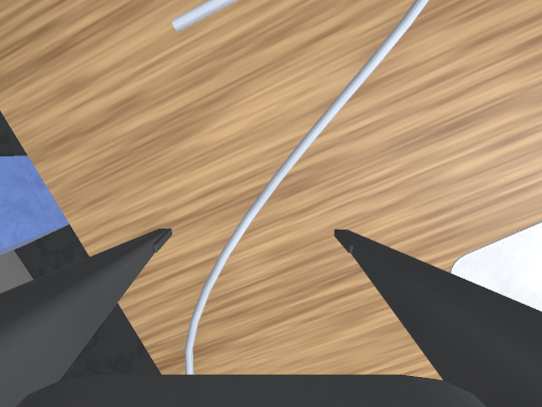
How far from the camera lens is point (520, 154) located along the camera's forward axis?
0.504 ft

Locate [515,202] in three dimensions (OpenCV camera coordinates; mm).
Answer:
(154, -1, 160)

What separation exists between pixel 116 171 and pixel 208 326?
130 millimetres

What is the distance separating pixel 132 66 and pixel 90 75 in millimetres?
28

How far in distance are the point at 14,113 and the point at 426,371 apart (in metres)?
0.340

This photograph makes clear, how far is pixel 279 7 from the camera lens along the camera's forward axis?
132 millimetres

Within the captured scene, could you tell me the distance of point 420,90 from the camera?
0.144m

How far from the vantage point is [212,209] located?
15.7cm

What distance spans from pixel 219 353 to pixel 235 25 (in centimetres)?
22.6

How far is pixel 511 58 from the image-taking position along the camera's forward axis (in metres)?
0.141

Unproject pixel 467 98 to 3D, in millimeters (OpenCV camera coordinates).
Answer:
(115, -62, 146)

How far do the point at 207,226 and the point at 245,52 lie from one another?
111 mm

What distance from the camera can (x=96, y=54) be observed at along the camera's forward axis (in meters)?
0.134

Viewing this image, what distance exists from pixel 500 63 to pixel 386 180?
88 mm

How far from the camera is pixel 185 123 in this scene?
0.144m

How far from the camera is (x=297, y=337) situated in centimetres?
18.1

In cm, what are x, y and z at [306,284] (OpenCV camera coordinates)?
(2.4, 5.7, 17.1)

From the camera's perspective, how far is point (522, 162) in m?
0.155
